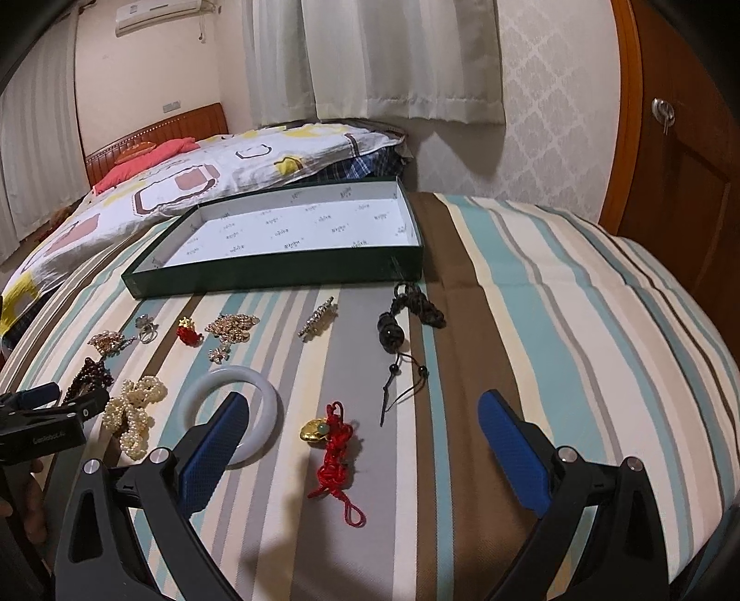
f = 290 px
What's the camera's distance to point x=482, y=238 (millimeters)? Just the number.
298

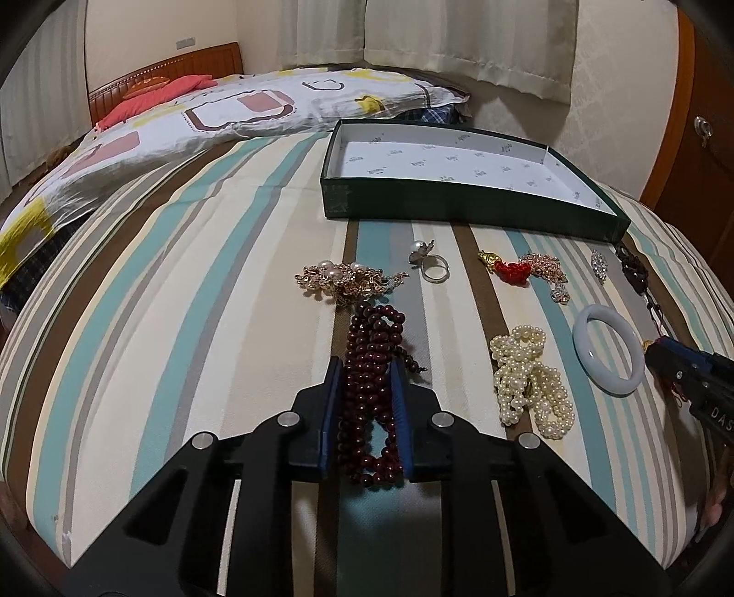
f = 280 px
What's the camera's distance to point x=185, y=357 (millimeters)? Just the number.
127

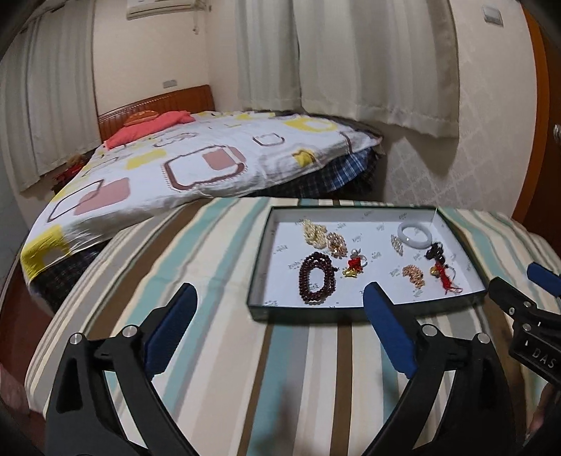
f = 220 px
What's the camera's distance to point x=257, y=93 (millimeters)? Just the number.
1301

